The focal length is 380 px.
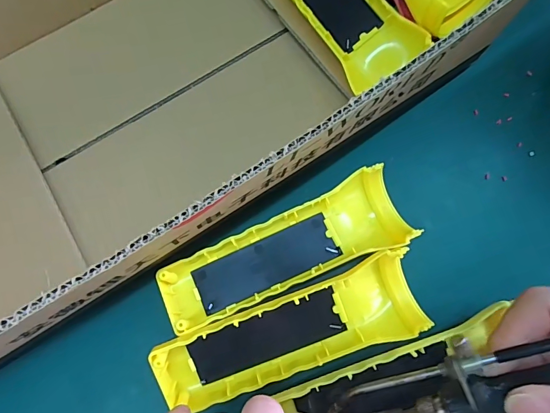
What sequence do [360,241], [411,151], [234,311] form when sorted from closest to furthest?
[234,311] → [360,241] → [411,151]

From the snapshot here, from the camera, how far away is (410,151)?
27.2 centimetres

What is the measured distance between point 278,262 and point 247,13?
0.21 metres

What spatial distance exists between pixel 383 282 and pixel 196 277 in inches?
4.63

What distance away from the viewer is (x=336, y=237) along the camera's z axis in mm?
242

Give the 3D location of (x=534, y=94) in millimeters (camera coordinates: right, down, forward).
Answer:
(183, -79, 282)

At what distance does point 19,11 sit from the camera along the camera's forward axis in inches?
10.22

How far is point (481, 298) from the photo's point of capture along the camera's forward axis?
24.2 cm

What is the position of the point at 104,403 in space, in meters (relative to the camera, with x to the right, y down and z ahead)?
(-0.105, 0.121, 0.228)

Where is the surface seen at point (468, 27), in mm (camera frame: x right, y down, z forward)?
(95, -88, 196)

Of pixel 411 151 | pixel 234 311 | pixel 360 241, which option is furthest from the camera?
pixel 411 151

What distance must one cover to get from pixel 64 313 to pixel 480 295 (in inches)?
9.51

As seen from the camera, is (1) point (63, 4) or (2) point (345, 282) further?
(1) point (63, 4)

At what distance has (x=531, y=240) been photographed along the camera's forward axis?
0.26 metres

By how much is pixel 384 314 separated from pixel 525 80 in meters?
0.20

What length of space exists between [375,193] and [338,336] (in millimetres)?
94

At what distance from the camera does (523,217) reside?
0.855ft

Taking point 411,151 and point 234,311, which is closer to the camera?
point 234,311

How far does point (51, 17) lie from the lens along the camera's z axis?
0.27 meters

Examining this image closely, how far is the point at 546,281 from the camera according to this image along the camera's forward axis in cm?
24.8

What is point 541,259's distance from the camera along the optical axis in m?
0.25

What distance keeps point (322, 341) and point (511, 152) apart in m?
0.18

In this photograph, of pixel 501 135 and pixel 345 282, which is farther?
pixel 501 135
